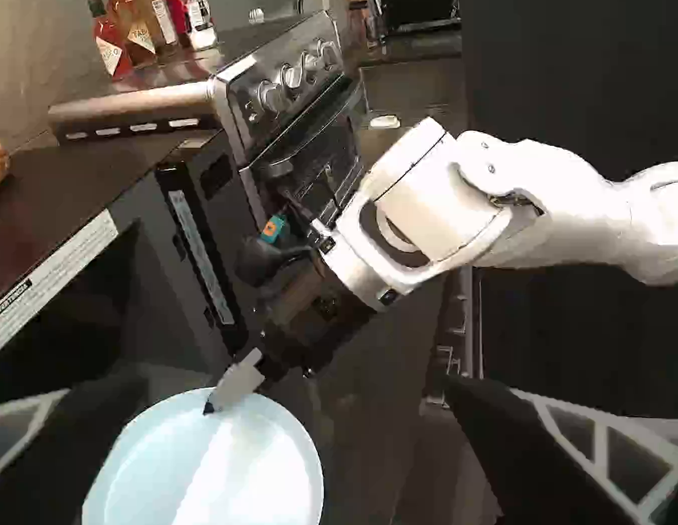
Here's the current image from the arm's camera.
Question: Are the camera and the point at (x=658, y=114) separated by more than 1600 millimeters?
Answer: no

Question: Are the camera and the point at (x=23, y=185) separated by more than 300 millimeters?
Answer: yes

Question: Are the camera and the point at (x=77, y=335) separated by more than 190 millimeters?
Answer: yes

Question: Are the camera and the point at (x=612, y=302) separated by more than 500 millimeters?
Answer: yes

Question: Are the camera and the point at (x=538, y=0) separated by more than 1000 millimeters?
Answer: no

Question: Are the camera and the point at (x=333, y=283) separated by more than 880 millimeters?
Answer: no

